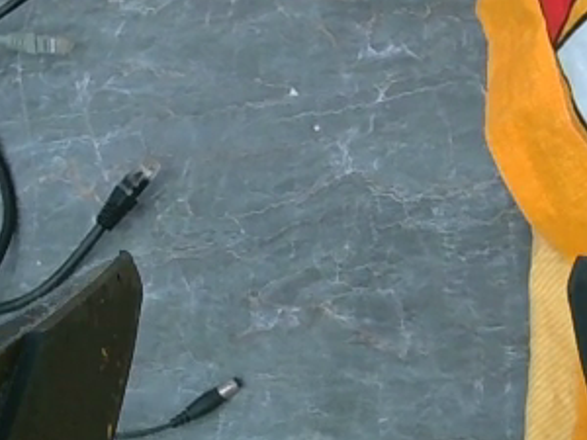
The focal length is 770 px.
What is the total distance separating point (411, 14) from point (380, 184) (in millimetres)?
107

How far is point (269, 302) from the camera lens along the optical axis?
1.220ft

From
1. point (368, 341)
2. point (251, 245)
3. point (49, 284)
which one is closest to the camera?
point (368, 341)

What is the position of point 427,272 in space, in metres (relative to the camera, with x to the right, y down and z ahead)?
(0.062, 0.024, 0.349)

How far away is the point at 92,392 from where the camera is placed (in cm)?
12.9

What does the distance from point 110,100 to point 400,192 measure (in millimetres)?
197

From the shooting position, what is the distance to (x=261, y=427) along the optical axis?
34.8 cm

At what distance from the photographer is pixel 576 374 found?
295mm

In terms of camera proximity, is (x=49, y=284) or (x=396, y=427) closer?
(x=396, y=427)

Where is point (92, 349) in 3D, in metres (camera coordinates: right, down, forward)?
(-0.032, 0.021, 0.129)

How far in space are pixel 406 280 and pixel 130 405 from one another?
14.4 centimetres

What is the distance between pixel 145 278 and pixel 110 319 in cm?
27.0

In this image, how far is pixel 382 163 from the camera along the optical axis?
0.382 metres

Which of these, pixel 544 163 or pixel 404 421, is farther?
pixel 404 421

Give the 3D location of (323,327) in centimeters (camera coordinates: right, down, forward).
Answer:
(1.5, 4.9, 35.7)

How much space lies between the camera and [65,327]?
0.118 m

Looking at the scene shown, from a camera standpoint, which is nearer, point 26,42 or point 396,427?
point 396,427

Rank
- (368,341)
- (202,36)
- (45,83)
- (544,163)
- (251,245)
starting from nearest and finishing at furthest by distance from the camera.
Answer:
1. (544,163)
2. (368,341)
3. (251,245)
4. (202,36)
5. (45,83)

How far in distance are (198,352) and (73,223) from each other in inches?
4.56

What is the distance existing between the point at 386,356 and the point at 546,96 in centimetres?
13.4

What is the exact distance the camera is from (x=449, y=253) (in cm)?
35.0

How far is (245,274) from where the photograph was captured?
0.383 m

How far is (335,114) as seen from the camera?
0.405 meters
